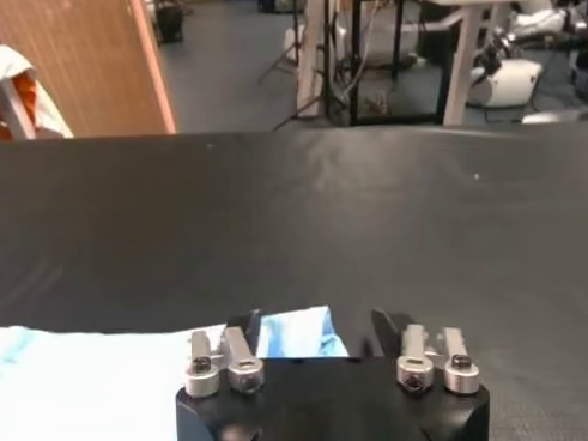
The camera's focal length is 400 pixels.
| camera range to the spot at column 420, row 320 | 243 mm |
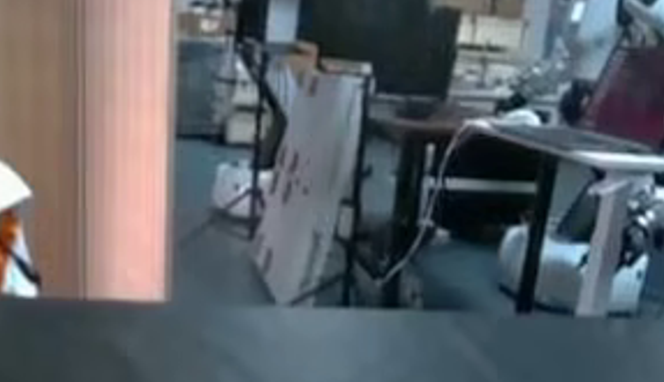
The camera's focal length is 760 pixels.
| camera range to the spot at column 473, row 265 | 3621 mm |
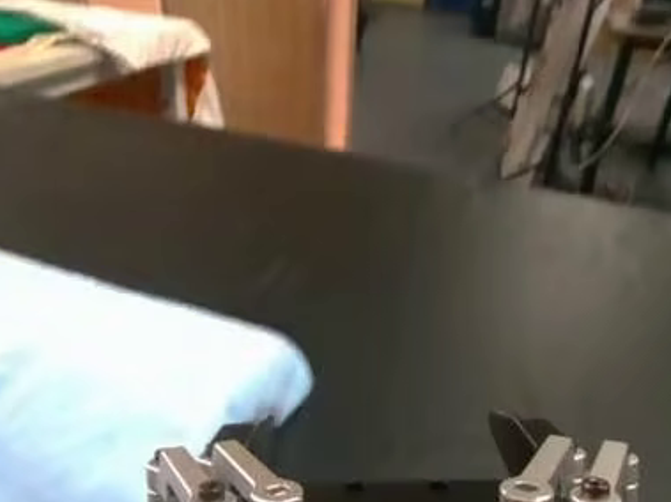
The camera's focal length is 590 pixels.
| camera range to the spot at column 533, row 172 | 2462 mm |
